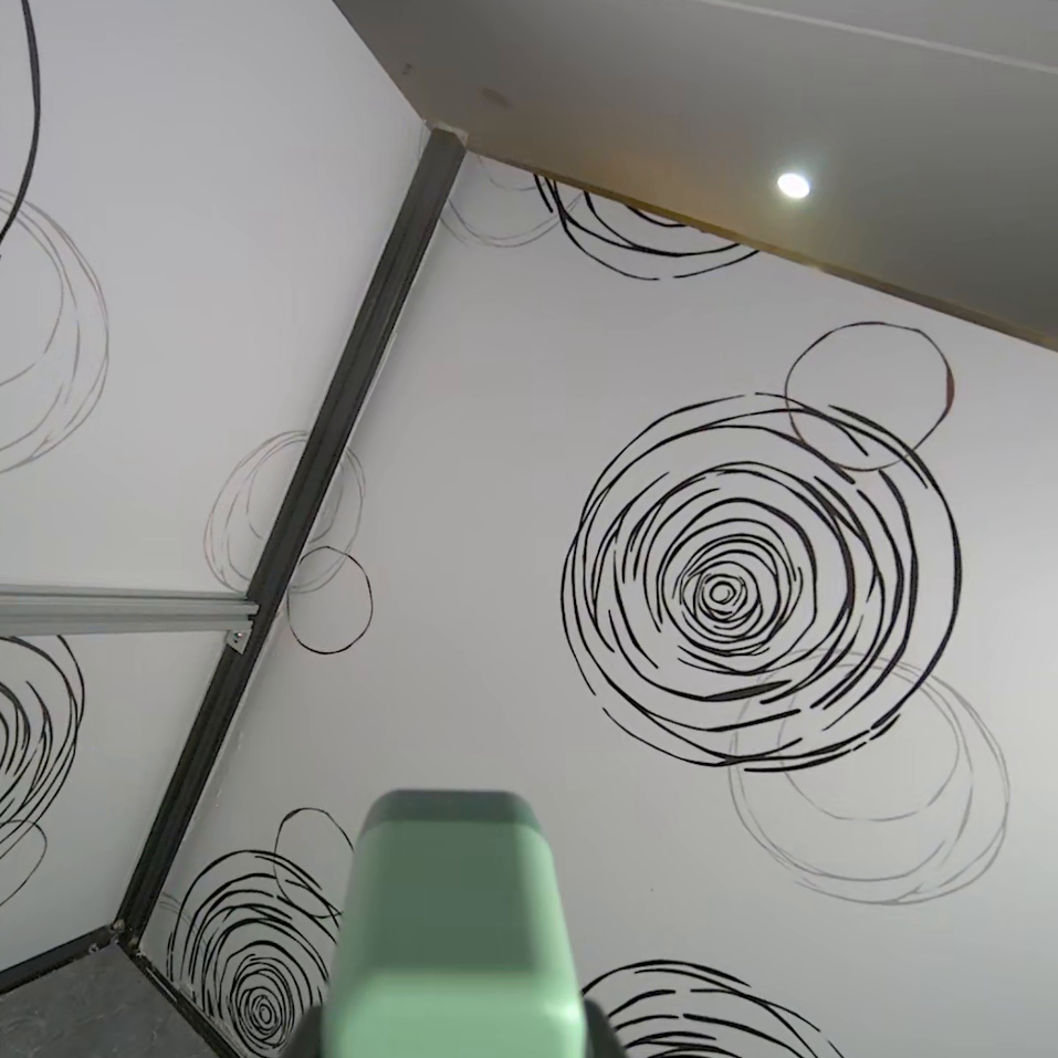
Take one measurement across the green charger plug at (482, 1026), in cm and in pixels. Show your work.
Physical size ≈ 2.6 cm
Edges: (321, 1026), (586, 1026)
Size in the image = 586 - 321 = 265 px
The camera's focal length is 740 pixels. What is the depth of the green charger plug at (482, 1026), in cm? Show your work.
Distance from the camera = focal length × physical size / size in the image = 740 × 2.6 / 265 = 7.3 cm
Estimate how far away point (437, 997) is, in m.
0.071
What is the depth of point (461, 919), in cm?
8.1
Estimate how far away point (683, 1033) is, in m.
0.669
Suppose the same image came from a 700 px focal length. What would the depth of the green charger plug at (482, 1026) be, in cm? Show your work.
Distance from the camera = focal length × physical size / size in the image = 700 × 2.6 / 265 = 6.9 cm
